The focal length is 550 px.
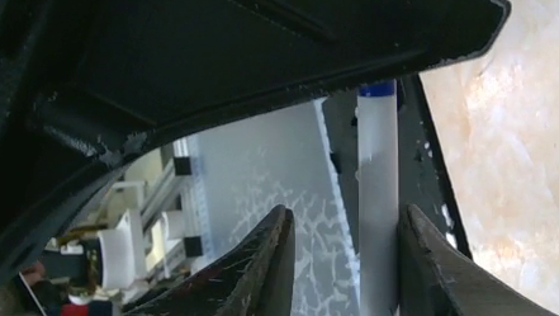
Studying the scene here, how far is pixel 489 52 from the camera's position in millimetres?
301

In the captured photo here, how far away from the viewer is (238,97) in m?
0.114

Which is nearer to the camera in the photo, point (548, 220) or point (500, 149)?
point (548, 220)

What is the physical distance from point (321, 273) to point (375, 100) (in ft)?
1.241

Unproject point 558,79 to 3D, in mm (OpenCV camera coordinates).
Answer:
(142, -40, 260)

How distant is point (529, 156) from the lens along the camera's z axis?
28.0cm

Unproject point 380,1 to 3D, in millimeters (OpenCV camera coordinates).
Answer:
(21, -31, 108)

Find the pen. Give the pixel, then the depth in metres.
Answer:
(377,212), 0.124 metres

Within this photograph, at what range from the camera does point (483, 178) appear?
12.30 inches

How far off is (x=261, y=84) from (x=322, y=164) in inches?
14.48

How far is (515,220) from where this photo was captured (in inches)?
11.47

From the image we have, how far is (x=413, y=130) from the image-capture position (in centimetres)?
36.8

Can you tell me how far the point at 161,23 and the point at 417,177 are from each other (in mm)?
283

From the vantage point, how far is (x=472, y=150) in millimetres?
320

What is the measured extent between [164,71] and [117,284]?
0.966 metres

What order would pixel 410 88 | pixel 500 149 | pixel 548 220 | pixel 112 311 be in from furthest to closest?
pixel 112 311, pixel 410 88, pixel 500 149, pixel 548 220

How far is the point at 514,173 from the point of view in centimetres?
29.1

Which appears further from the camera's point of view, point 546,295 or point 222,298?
point 546,295
